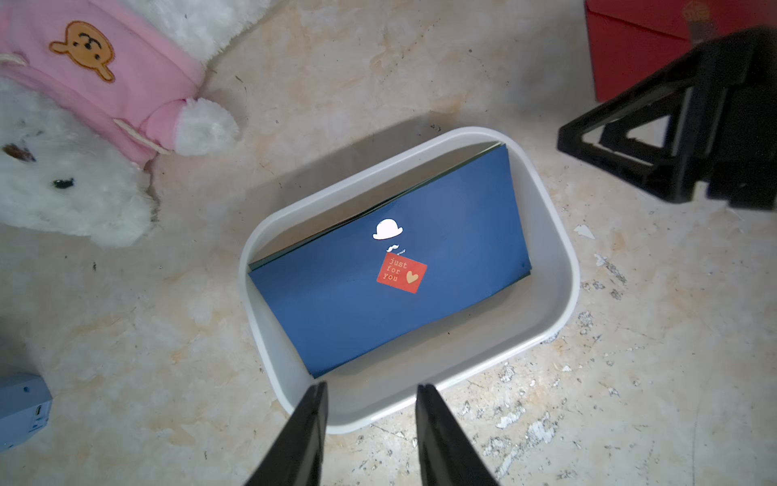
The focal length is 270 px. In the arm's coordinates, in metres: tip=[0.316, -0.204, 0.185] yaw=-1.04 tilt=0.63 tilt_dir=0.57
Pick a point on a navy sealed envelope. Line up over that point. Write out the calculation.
Navy sealed envelope: pixel (361, 311)
Spot straight below the gripper: (381, 332)
Gap right in the picture ≈ -0.017 m
Gap up in the picture ≈ 0.018 m
Picture right, in the arm's axes = (cos(yaw), sin(yaw)) = (cos(-1.04), sin(-1.04)) = (0.506, -0.862)
Picture up, in the arm's axes = (-sin(yaw), cos(yaw)) = (0.862, 0.506)
Move = gap right * picture right + gap up * picture up = -0.017 * (0.506, -0.862) + 0.018 * (0.862, 0.506) = (0.007, 0.024) m
Target = tip + move = (0.316, -0.204) + (0.007, 0.024) = (0.323, -0.180) m
Distance to move = sqrt(0.007^2 + 0.024^2) = 0.025 m
Already lined up (within 0.02 m)? 0.025 >= 0.02, so no
